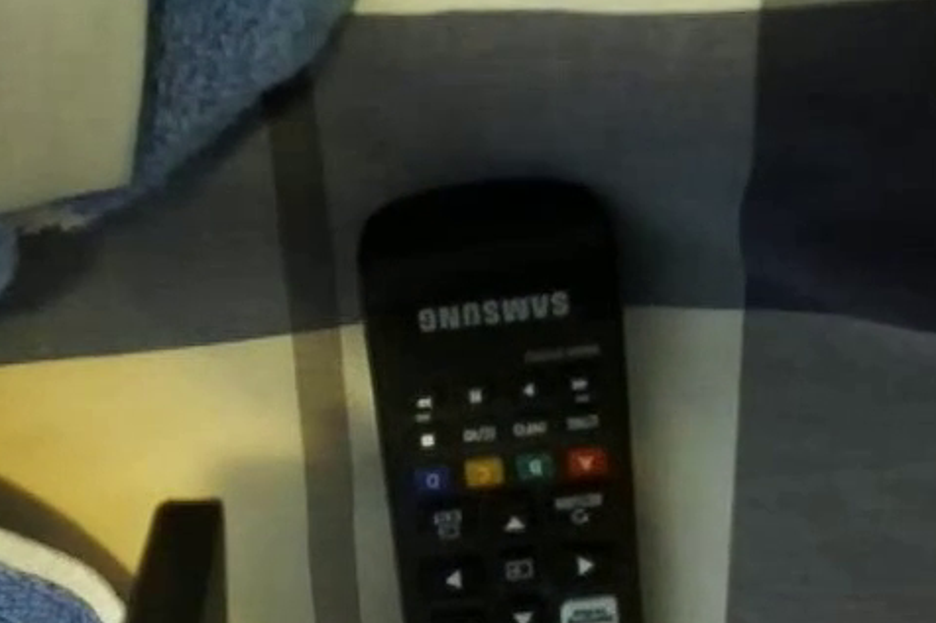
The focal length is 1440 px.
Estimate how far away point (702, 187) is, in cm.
23.2
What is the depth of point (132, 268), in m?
0.249
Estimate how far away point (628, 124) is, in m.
0.228
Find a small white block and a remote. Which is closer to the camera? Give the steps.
Small white block: pixel (18, 71), depth: about 18.6 cm
Remote: pixel (510, 498), depth: about 24.9 cm
Comparison: 18.6 < 24.9
Answer: small white block
